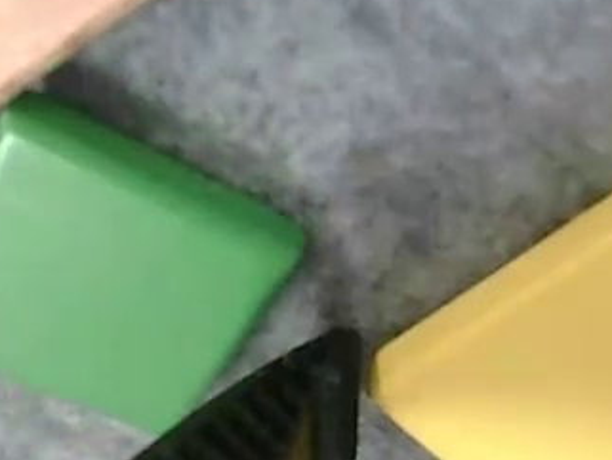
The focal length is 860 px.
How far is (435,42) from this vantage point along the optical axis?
0.294 ft

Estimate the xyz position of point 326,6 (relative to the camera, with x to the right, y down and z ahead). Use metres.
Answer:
(0.002, -0.023, 0.089)

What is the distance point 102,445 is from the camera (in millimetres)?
135

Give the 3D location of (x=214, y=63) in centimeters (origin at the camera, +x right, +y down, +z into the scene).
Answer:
(-1.0, -1.8, 9.6)

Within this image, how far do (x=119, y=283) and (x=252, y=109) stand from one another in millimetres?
25

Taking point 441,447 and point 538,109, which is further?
point 441,447

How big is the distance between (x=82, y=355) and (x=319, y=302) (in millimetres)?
29

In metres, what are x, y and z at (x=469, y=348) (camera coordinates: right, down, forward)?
(0.020, 0.014, 0.103)

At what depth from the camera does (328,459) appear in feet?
0.369

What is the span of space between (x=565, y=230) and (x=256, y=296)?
3.7 cm

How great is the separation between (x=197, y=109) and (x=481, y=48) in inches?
1.29

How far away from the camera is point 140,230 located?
9.8 centimetres

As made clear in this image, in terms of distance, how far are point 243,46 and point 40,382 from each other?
5.1 cm

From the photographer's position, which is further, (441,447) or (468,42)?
(441,447)

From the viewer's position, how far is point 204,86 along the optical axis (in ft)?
0.320

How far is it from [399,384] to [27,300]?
0.046 meters

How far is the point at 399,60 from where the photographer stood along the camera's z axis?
0.300 feet

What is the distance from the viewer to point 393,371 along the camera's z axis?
0.109 meters

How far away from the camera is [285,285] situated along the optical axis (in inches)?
4.41

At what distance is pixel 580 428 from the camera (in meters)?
0.107
